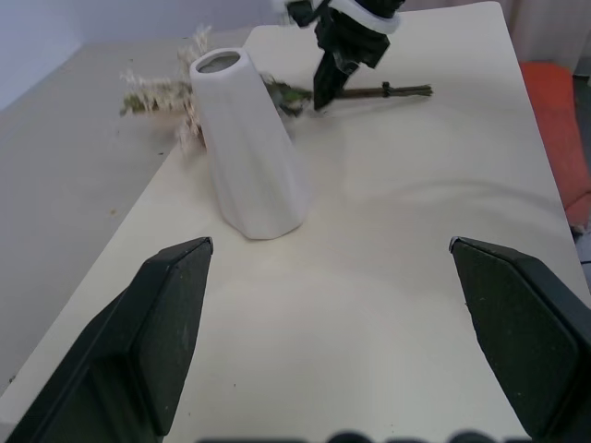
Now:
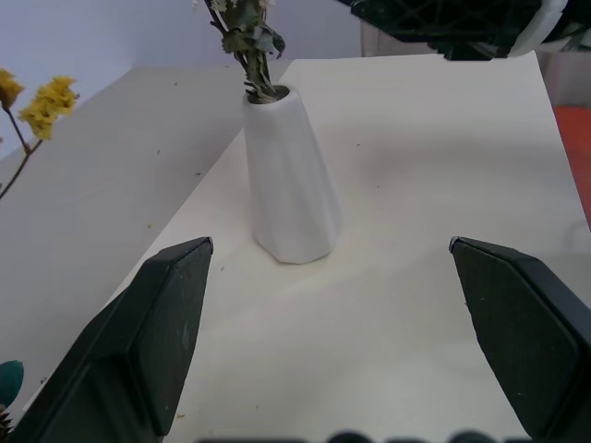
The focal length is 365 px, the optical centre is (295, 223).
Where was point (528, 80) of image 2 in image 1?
[493, 36]
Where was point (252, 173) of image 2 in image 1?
[211, 149]
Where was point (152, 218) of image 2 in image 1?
[115, 204]
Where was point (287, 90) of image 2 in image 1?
[238, 56]
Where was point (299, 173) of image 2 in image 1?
[260, 145]
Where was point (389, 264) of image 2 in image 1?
[360, 233]
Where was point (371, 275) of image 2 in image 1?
[343, 245]
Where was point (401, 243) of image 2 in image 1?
[371, 210]
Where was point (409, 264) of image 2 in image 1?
[380, 231]
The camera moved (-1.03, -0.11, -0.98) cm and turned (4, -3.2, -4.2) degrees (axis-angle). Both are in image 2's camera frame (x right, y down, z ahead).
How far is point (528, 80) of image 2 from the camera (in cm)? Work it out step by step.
Same point in image 1: (493, 36)
Lens distortion: small
Corrected for the turn = (493, 36) rotated by (-4, 3.2, 4.2) degrees = (526, 77)
Parallax in y = 77 − 80 = -3 px, too small to triangulate
Depth by eye ≈ 51.0 cm
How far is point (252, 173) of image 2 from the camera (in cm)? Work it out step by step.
Same point in image 1: (211, 149)
Lens distortion: small
Corrected for the turn = (211, 149) rotated by (-4, 3.2, 4.2) degrees = (238, 171)
Parallax in x = 238 − 252 = -14 px
Pixels from centre = 238 − 295 = -57 px
Depth = (focal length × move right − pixels from centre × move ahead) / parallax = (365 × (-1.03) − (-57) × (-0.98)) / (-14) = (-375.95 − 55.86) / (-14) = -431.81 / (-14) = 30.8 cm
